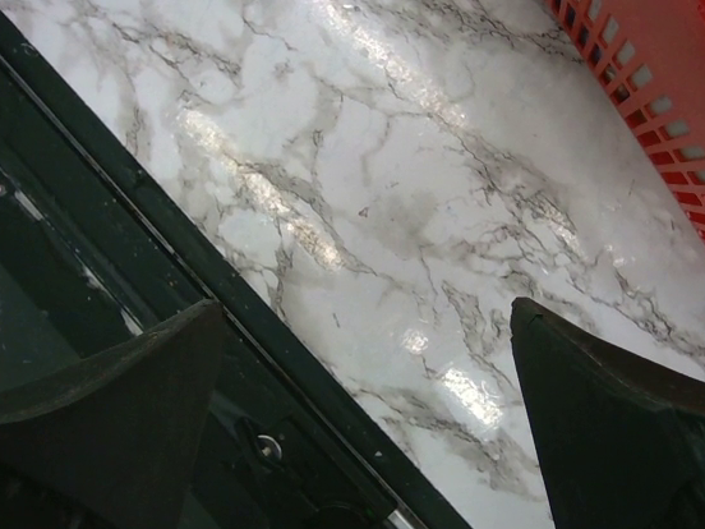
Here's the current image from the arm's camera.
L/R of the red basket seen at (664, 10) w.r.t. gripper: right
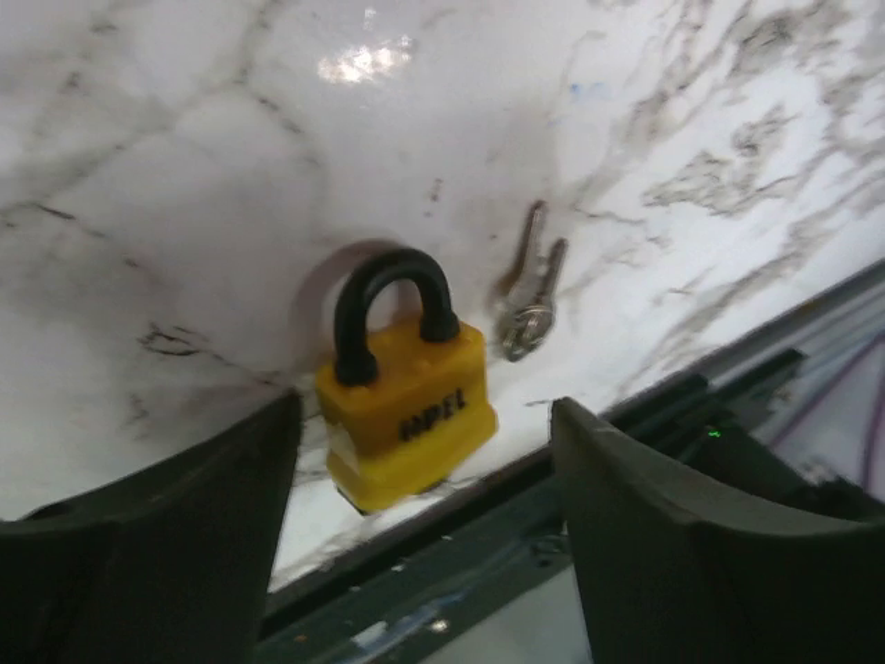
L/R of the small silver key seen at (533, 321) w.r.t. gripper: right
